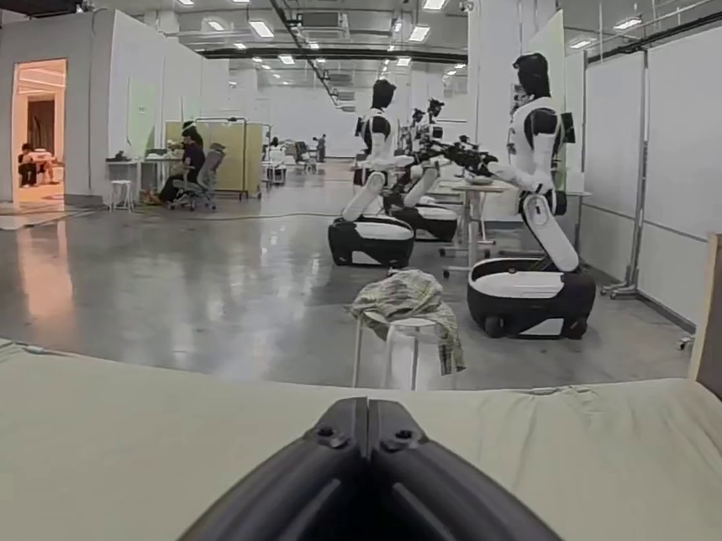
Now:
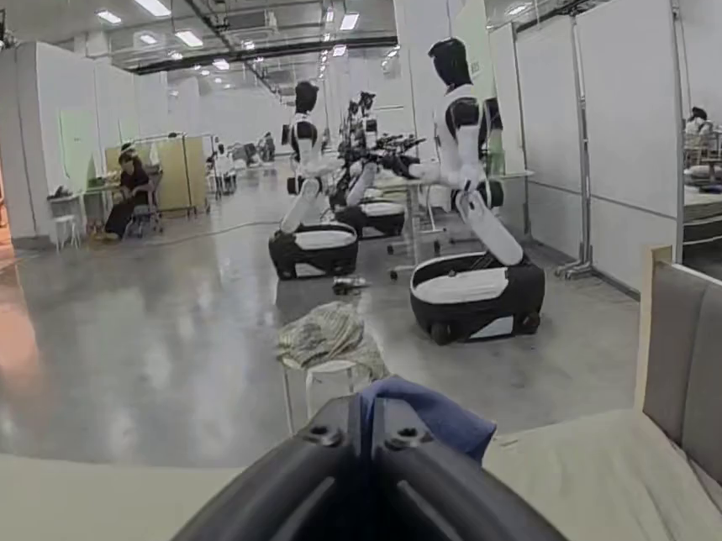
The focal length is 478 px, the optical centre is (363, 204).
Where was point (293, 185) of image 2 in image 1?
[360, 176]
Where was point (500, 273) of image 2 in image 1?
[556, 277]
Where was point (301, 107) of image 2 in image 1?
[377, 103]
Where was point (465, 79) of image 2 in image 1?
[544, 92]
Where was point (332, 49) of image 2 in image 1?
[395, 60]
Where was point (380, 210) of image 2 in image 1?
[435, 214]
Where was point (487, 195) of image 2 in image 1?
[552, 202]
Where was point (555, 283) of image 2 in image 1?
[601, 299]
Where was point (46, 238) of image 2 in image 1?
[99, 198]
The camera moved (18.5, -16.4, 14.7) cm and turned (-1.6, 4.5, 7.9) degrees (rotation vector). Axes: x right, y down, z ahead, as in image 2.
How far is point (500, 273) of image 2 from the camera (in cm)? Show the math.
Same point in image 1: (556, 277)
Lens distortion: too large to triangulate
Depth by eye ≈ 240.4 cm
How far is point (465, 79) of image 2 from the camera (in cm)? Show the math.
Same point in image 1: (544, 92)
Lens distortion: too large to triangulate
Depth by eye ≈ 238.1 cm
